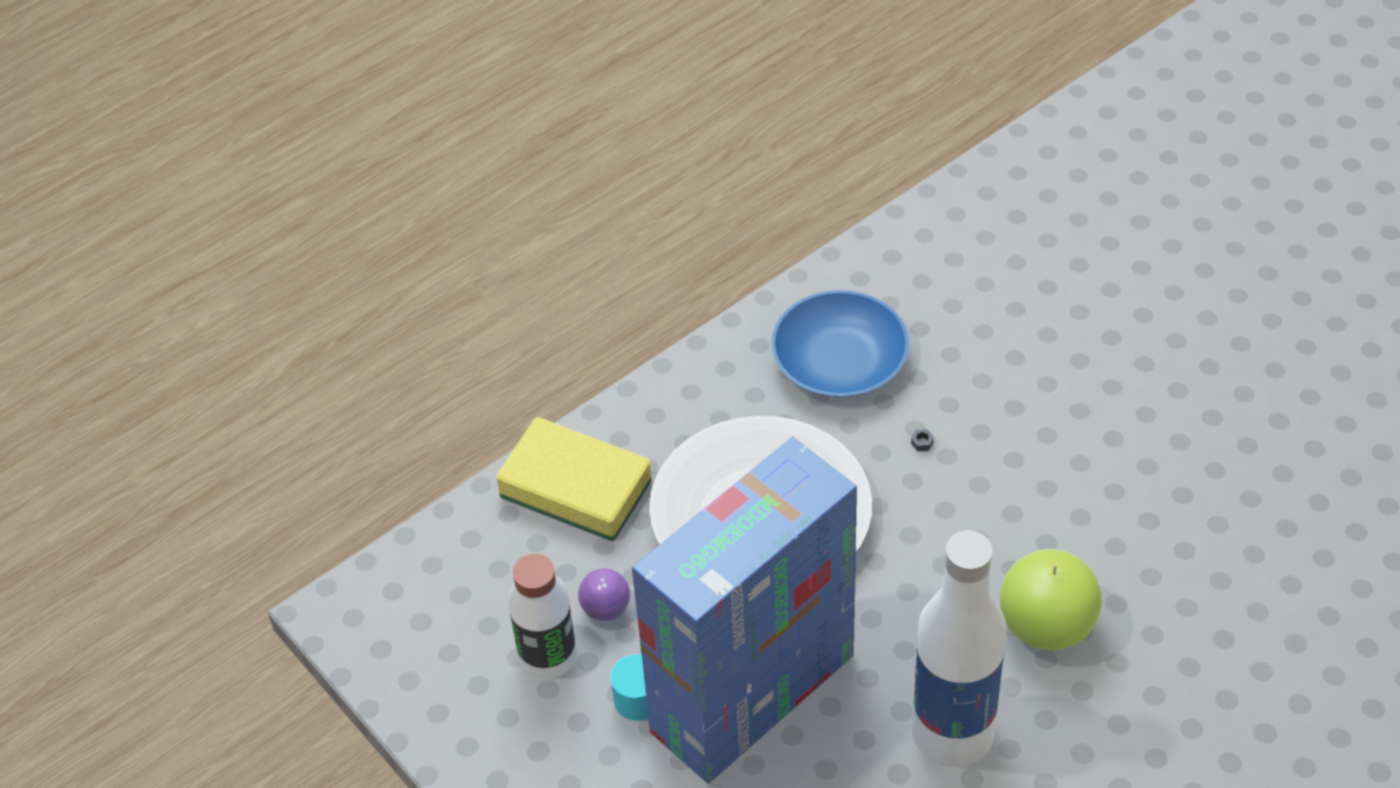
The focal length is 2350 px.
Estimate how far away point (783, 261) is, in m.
2.962
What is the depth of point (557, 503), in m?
1.826
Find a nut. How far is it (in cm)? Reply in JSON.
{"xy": [922, 435], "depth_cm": 187.9}
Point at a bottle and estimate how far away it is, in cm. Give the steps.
Location: (541, 618)
Endpoints: (511, 621), (570, 611)
Size in the image = sqrt((570 - 511)^2 + (621 - 611)^2) = 60 px
True size: about 4.3 cm
Distance from the camera = focal length * true size / size in the image = 2350 * 4.3 / 60 = 168.4 cm
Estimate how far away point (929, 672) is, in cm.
161.5
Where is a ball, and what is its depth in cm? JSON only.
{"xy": [604, 594], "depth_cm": 175.7}
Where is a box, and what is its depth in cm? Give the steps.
Location: (748, 607)
Endpoints: (646, 697), (856, 511)
Size in the image = sqrt((856 - 646)^2 + (697 - 511)^2) = 281 px
True size: about 20.6 cm
Distance from the camera = focal length * true size / size in the image = 2350 * 20.6 / 281 = 172.3 cm
